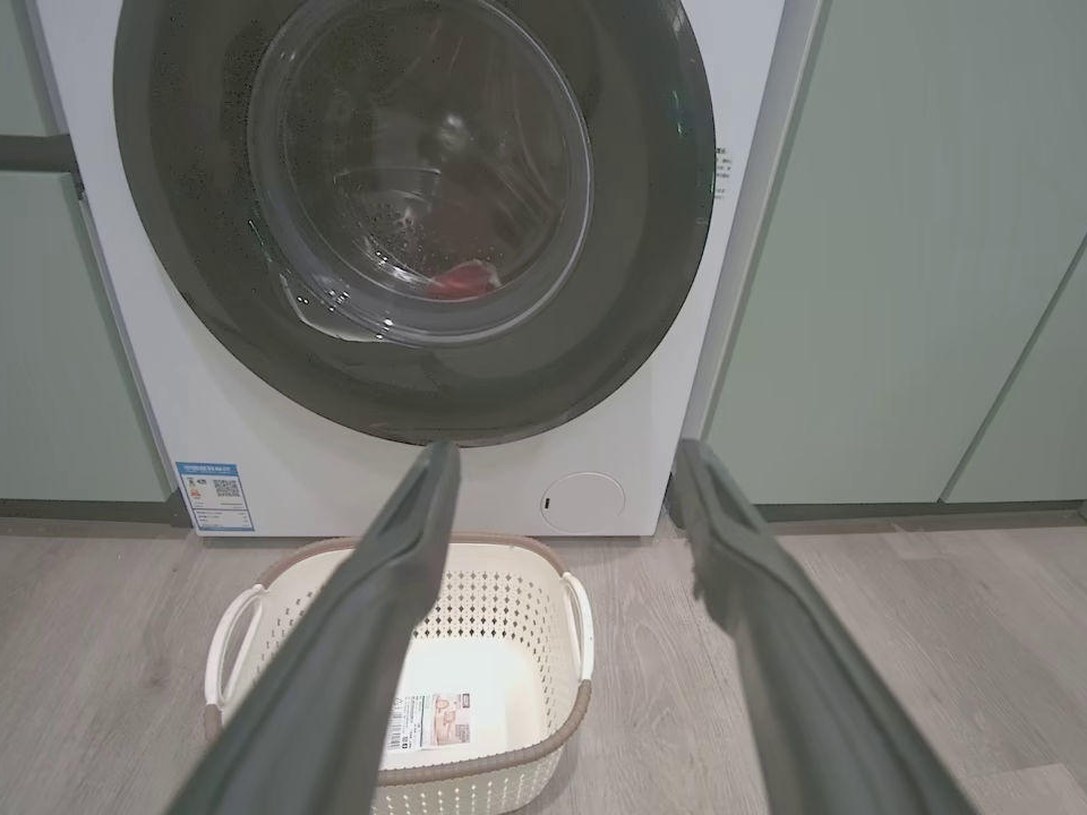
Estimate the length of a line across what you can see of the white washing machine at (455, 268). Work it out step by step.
Physical span ≈ 61.0 cm
Edges: (107, 268), (719, 268)
Span in the image = 719 - 107 = 612 px
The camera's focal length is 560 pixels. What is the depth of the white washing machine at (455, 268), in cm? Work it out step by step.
Depth = focal length × physical span / span in the image = 560 × 61.0 / 612 = 55.8 cm
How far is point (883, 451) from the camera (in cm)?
79.0
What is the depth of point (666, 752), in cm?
57.2
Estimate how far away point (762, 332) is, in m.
0.654
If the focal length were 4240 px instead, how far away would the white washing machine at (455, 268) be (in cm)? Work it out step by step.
Depth = focal length × physical span / span in the image = 4240 × 61.0 / 612 = 422.6 cm
